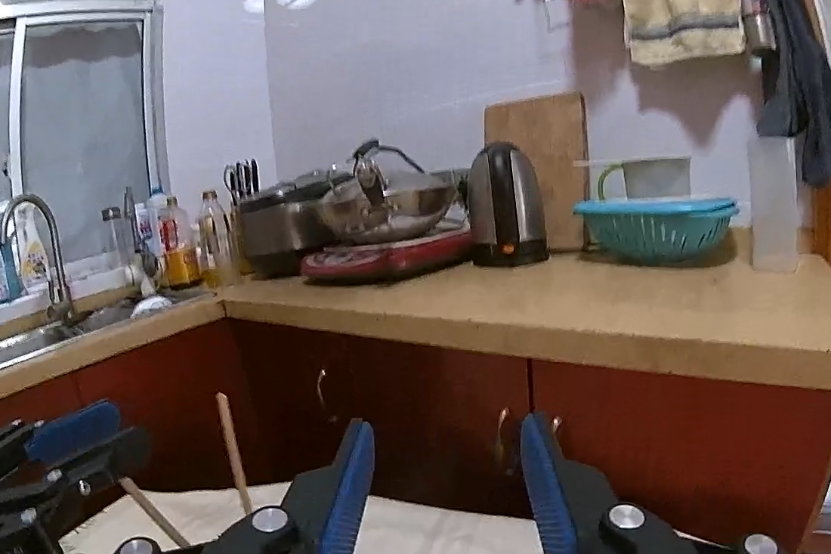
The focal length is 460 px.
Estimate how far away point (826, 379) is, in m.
0.309
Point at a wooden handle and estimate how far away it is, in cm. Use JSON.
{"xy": [224, 407], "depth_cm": 28.2}
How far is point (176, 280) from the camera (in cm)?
117.0
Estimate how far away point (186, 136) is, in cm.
130.6
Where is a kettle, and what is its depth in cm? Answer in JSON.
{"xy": [501, 189], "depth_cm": 78.5}
